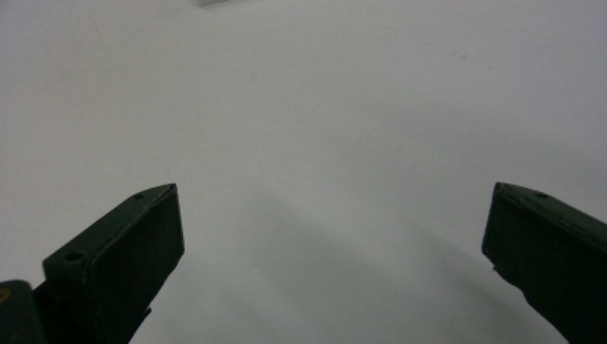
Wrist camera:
Is the surface at (238,145) farther from the camera than the surface at (256,80), or is it the other way around?
surface at (256,80)
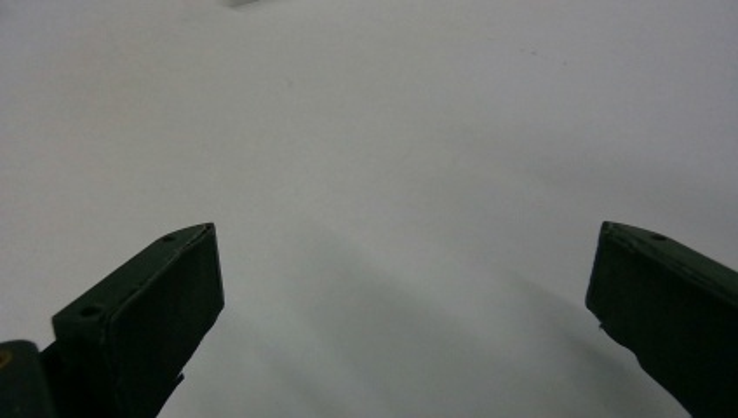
Is the surface at (161,270) farther from the camera than the surface at (493,39), or is it the other way around?
surface at (493,39)
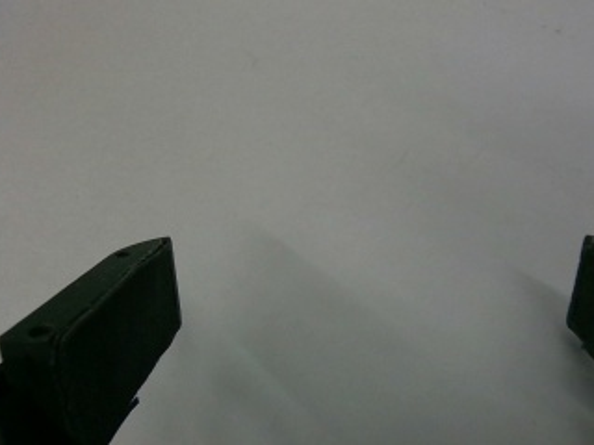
Is the surface at (149,195) farther from the camera than the surface at (574,312), or is it the other way around?
surface at (149,195)
